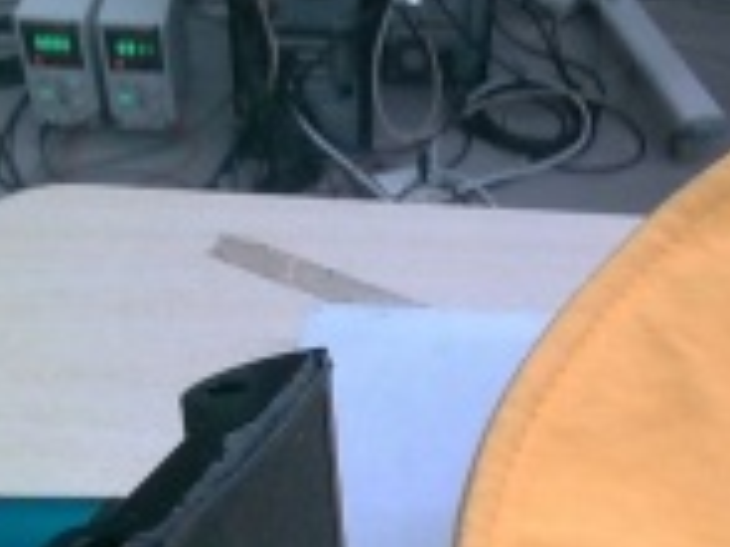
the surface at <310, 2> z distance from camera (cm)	136.3
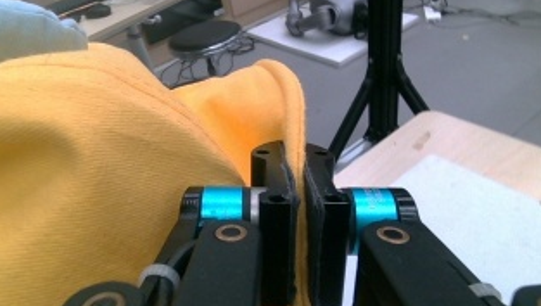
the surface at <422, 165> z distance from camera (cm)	47.3
